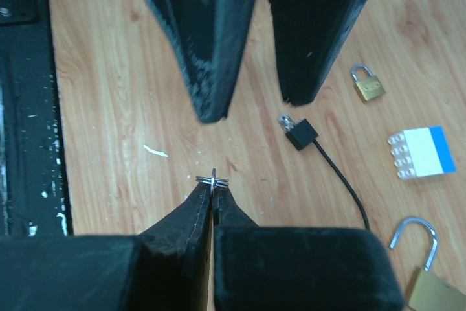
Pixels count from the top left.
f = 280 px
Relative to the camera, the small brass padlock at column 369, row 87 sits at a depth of 0.40 metres.
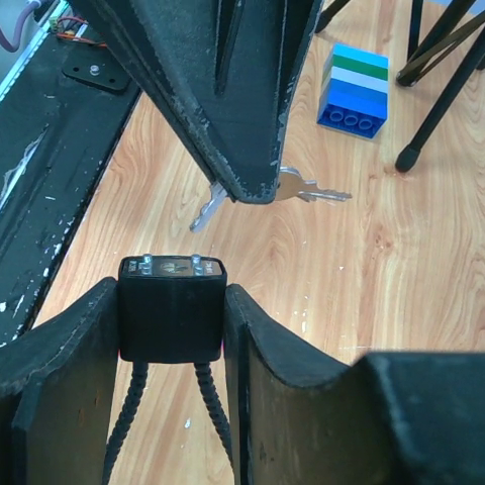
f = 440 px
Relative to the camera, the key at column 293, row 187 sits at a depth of 0.15 metres.
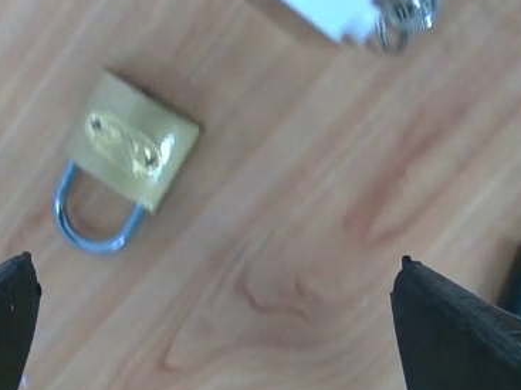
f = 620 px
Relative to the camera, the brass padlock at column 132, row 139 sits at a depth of 0.19 metres.
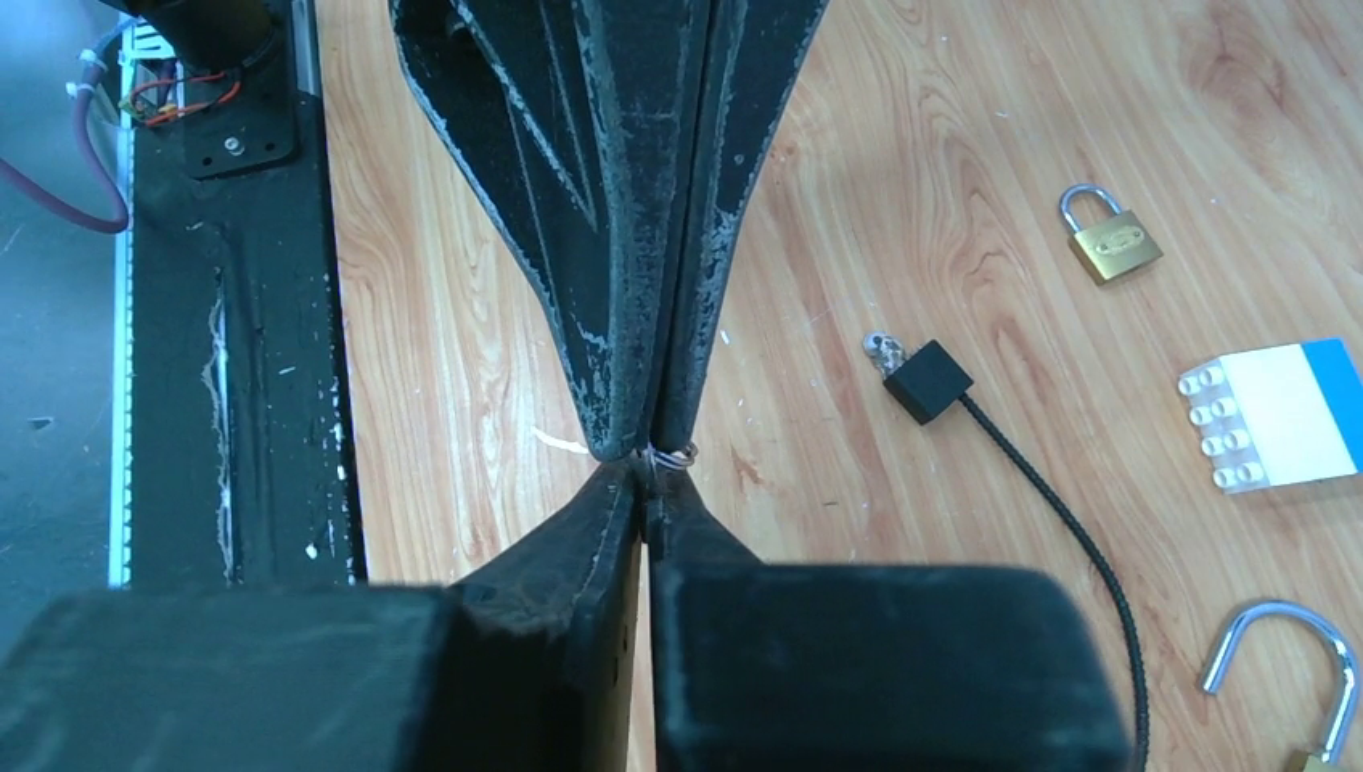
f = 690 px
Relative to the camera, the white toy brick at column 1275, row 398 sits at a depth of 0.32 metres.
